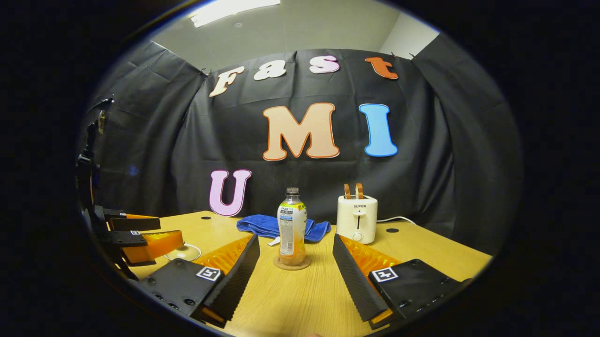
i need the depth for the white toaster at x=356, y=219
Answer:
Approximately 15.9 in
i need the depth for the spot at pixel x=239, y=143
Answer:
Approximately 31.8 in
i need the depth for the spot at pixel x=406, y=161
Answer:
Approximately 22.7 in
